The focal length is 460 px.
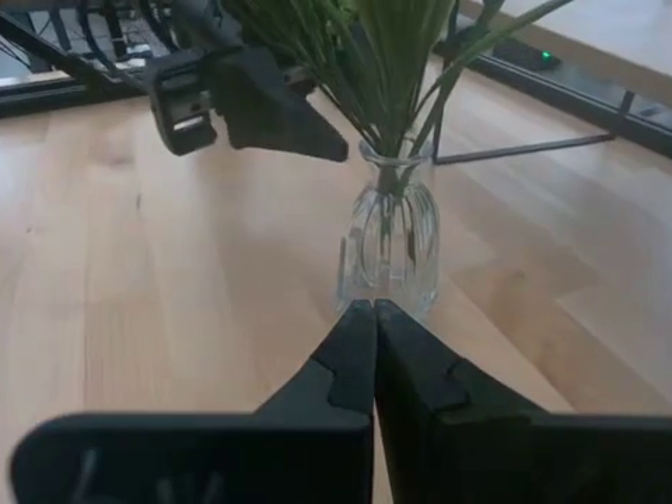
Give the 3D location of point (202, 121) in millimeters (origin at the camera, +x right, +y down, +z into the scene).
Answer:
(-78, -77, 262)

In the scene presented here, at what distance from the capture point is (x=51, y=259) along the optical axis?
0.338 metres

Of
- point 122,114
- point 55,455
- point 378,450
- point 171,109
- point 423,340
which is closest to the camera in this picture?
point 55,455

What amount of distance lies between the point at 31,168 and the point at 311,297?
35.3 centimetres

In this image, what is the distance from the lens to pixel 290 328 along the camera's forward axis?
0.279 metres

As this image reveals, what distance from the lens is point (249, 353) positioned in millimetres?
264

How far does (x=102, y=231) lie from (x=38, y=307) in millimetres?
86

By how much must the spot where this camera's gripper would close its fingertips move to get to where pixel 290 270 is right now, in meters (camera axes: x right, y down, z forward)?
(-0.041, -0.004, 0.213)

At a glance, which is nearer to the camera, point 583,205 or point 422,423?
point 422,423

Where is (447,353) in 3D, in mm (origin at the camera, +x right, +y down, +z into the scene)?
(19, 17, 77)

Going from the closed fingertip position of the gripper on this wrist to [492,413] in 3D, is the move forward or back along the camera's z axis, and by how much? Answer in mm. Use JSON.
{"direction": "back", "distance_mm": 51}

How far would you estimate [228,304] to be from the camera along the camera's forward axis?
0.297 metres

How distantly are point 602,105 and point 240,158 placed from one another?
1.309ft

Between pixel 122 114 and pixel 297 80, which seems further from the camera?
pixel 122 114

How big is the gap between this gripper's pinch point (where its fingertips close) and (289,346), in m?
0.167

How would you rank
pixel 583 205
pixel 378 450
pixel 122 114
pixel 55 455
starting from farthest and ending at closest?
pixel 122 114, pixel 583 205, pixel 378 450, pixel 55 455

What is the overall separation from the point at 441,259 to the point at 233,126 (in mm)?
170

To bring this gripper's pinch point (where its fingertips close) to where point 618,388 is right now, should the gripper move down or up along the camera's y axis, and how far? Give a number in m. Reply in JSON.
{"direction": "down", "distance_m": 0.054}

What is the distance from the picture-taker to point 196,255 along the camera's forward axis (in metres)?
0.338

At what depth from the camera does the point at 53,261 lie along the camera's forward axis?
337 millimetres

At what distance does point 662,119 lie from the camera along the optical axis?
45.4 cm

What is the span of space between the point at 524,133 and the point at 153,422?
1.714ft

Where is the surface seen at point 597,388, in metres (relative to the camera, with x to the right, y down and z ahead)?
(0.138, 0.072, 0.241)

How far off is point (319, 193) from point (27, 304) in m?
0.236

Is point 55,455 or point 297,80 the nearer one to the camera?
point 55,455

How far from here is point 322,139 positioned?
24.1 cm

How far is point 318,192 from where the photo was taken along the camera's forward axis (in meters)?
0.405
